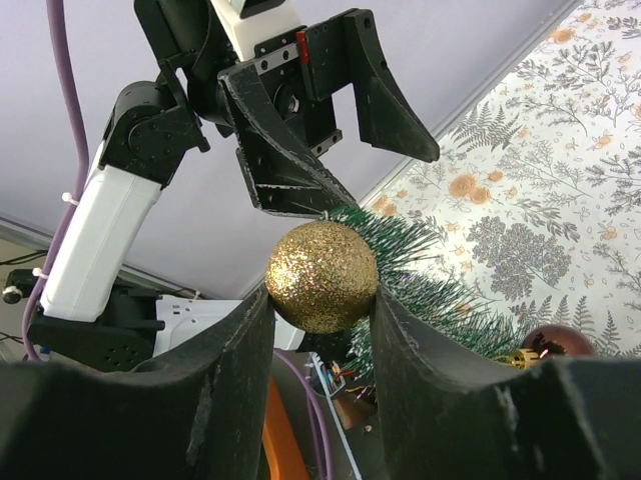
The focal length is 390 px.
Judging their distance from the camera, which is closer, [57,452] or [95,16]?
[57,452]

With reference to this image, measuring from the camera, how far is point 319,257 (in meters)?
0.119

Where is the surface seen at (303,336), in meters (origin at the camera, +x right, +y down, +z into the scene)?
(-0.029, 0.129, 0.549)

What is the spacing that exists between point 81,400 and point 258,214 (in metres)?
0.796

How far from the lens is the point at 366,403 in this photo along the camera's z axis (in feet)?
0.803

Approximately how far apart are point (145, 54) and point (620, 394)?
672mm

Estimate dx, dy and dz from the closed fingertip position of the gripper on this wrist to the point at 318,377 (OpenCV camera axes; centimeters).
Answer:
(-0.8, 21.6, 54.1)

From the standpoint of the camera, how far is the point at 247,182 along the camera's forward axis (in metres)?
0.272

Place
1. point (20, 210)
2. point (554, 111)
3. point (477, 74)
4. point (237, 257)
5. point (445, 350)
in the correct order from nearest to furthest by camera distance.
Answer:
1. point (445, 350)
2. point (554, 111)
3. point (20, 210)
4. point (477, 74)
5. point (237, 257)

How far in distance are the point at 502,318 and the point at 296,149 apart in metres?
0.411

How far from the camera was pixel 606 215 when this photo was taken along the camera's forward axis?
0.493 metres

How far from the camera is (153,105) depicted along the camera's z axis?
1.007ft

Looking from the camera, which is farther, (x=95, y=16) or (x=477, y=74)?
(x=477, y=74)

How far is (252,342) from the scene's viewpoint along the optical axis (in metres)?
0.100

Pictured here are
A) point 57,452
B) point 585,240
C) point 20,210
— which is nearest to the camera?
point 57,452

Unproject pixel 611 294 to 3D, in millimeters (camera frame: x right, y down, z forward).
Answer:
(337, 59, 456)

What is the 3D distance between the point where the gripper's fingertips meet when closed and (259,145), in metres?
0.142

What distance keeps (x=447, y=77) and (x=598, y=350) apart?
0.551 meters

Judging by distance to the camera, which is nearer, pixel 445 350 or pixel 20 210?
pixel 445 350

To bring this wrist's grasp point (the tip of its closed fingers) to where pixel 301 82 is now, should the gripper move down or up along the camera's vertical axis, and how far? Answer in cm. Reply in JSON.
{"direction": "up", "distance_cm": 14.1}

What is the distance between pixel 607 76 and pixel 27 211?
942 mm

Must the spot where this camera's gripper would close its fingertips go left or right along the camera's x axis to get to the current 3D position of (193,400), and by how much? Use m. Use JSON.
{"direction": "left", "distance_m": 0.017}

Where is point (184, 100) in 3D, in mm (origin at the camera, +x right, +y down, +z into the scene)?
(-111, -115, 311)

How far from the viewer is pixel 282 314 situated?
0.127m

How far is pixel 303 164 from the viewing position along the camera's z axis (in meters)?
0.242

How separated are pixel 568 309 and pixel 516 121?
1.070 ft

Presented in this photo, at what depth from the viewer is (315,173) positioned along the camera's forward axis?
0.243 metres
